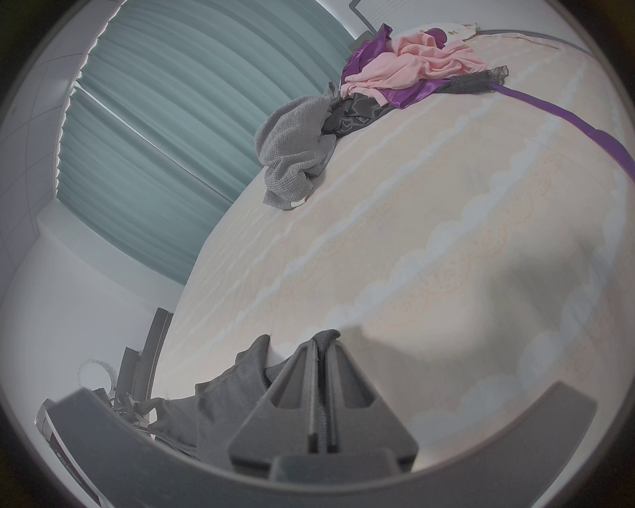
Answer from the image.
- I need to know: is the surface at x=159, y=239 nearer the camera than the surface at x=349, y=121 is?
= No
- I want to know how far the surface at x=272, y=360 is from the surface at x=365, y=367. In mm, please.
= 85
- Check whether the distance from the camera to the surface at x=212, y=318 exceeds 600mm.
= No
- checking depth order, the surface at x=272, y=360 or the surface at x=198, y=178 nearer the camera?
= surface at x=272, y=360
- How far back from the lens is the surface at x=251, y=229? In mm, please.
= 360
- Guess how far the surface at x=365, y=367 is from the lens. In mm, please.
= 82
